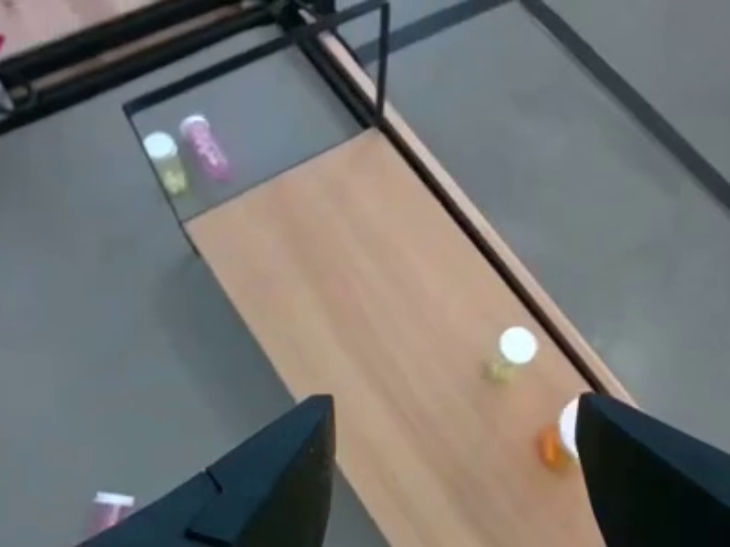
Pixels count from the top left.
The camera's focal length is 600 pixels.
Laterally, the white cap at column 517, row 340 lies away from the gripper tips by 60 millimeters right.
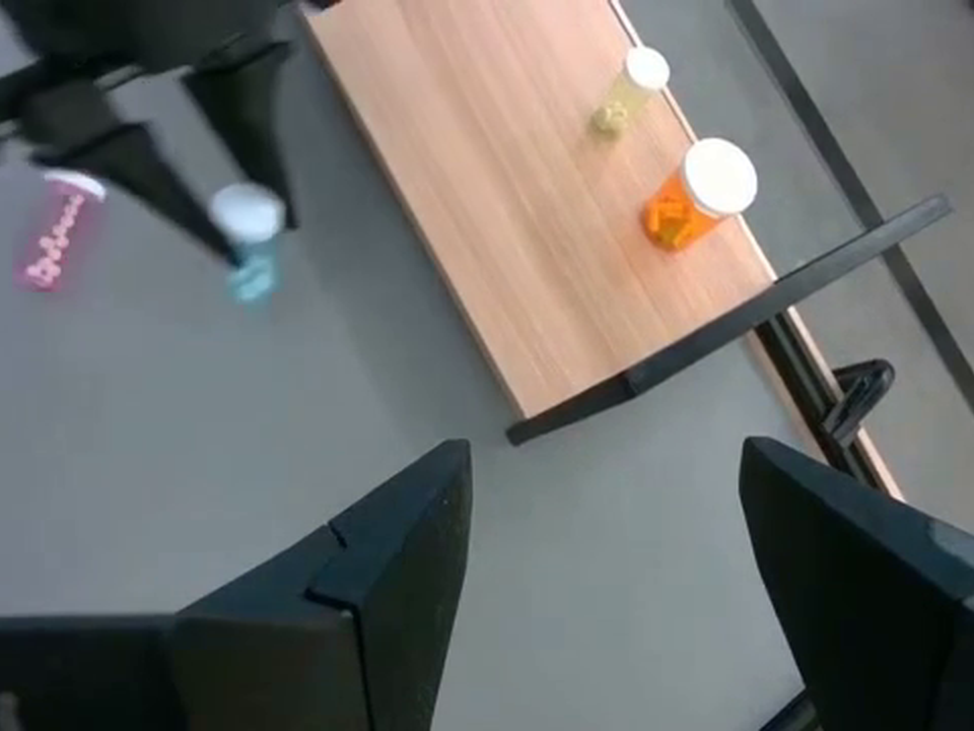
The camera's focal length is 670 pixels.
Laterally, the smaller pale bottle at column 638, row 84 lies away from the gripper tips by 33 millimeters right.
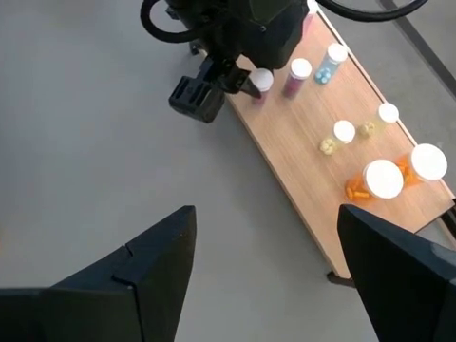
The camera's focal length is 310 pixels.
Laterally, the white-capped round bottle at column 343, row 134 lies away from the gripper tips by 105 millimeters right.
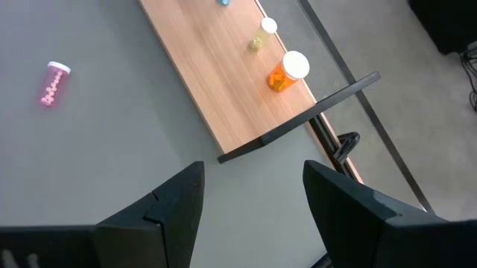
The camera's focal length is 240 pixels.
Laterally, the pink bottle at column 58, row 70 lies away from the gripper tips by 271 millimeters left.
